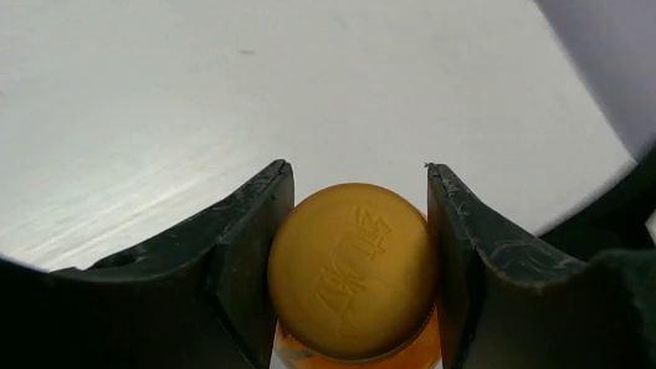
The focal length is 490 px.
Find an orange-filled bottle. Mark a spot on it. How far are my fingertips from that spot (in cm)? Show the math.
Where the fingertips would meet: pixel (360, 174), depth ≈ 14.9 cm
Orange-filled bottle: pixel (353, 262), depth ≈ 10.2 cm
Ahead = object depth − fingertip depth = 10.2 − 14.9 = -4.7 cm
Right of the fingertips ≈ 0.0 cm
Down from the fingertips ≈ 1.3 cm
Total distance = √(ahead² + right² + down²) = √((-4.7)² + 0.0² + 1.3²) = 4.9 cm
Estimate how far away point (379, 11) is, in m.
0.56
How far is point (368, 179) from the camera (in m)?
0.49
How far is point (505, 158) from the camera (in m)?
0.57
